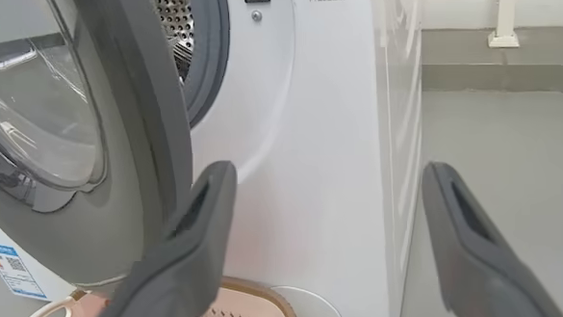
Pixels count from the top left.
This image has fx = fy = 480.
Going by depth from the camera, is the point at (69, 287) the nearer one relative to the point at (529, 70)?
Yes.

Find the distance between the point at (346, 93) and the camera. (in mm) Number only.
398

Please compute the straight-line distance between the point at (438, 132) and the point at (529, 70). (in mm) Number only.
306

How far does the camera sit from the point at (273, 79) (mm)? Number only.
434

Is it the case that the point at (300, 232) lies farther from the camera than the point at (438, 132)?
No.

